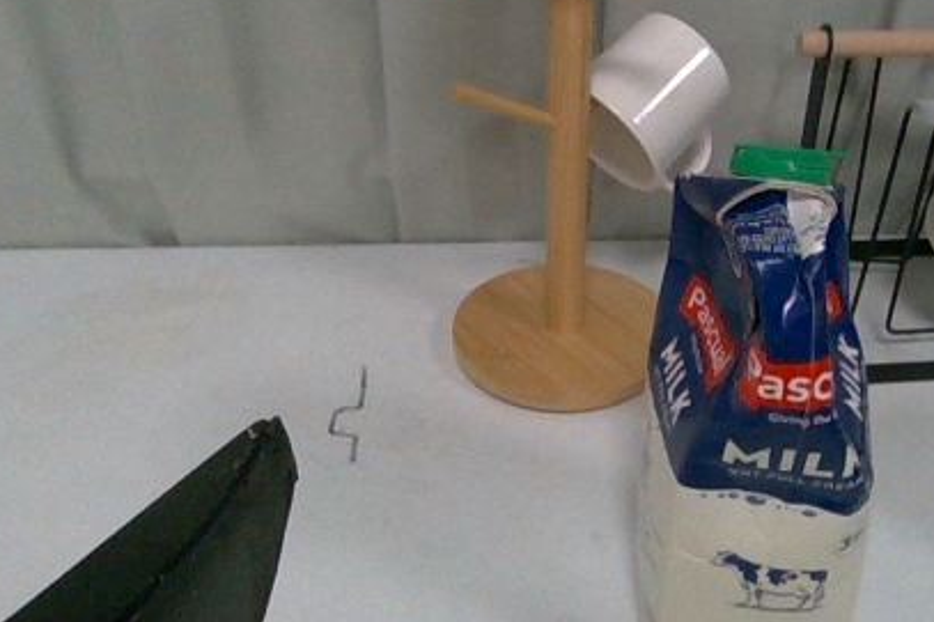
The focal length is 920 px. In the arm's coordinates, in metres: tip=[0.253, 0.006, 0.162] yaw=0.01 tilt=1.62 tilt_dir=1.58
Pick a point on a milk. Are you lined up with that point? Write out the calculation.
Milk: at (756, 464)
Spot straight below the gripper: below the picture
Gap right in the picture ≈ 0.053 m
Gap up in the picture ≈ 0.130 m
Picture right, in the arm's axes = (cos(yaw), sin(yaw)) = (cos(0.01), sin(0.01)) = (1.000, 0.010)
Picture up, in the arm's axes = (-sin(yaw), cos(yaw)) = (-0.010, 1.000)
Move = gap right · picture right + gap up · picture up = 0.053 · (1.000, 0.010) + 0.130 · (-0.010, 1.000) = (0.052, 0.131) m
Target = tip + move = (0.253, 0.006) + (0.052, 0.131) = (0.305, 0.137) m
Length of the move = √(0.052² + 0.131²) = 0.141 m
Lined up (within 0.02 m)? 0.141 ≥ 0.02, so no
